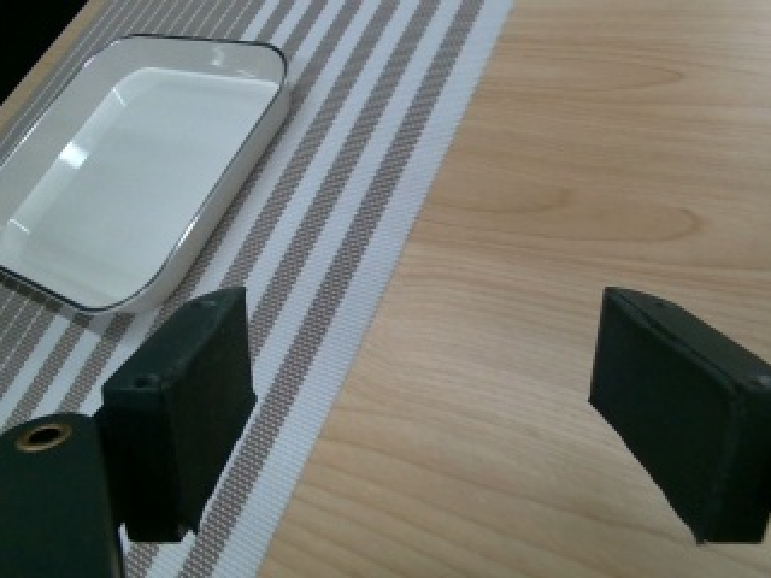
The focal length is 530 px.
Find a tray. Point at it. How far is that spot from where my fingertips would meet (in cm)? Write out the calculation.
Where the fingertips would meet: at (421, 319), depth: about 11.2 cm
Tray: at (128, 164), depth: about 27.5 cm
Forward = object depth - fingertip depth = 27.5 - 11.2 = 16.3 cm
Right of the fingertips: about -14.1 cm
Down from the fingertips: about -7.2 cm
Straight-line distance = sqrt(forward^2 + right^2 + down^2) = sqrt(16.3^2 + (-14.1)^2 + (-7.2)^2) = 22.7 cm
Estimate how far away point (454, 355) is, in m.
0.174
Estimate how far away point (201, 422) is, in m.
0.076
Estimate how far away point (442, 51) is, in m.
0.241
